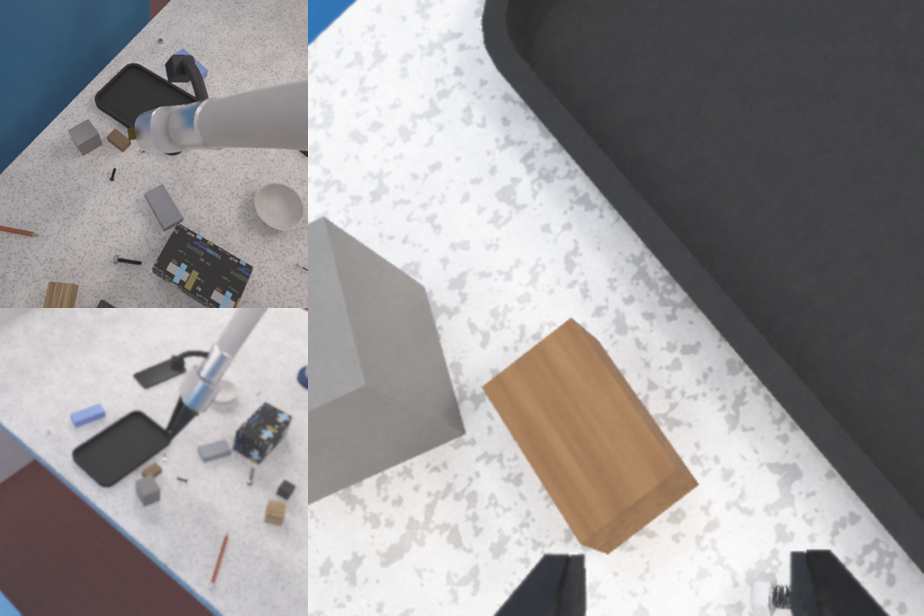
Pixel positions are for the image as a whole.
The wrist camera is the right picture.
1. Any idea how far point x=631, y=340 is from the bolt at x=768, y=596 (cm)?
6.7 cm.
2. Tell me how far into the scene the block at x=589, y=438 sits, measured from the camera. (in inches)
9.5 in.
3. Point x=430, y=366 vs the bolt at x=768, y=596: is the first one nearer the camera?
No.
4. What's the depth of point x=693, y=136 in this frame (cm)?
27.3 cm.
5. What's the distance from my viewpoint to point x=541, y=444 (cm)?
24.5 cm.
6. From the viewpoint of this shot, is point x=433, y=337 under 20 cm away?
No.
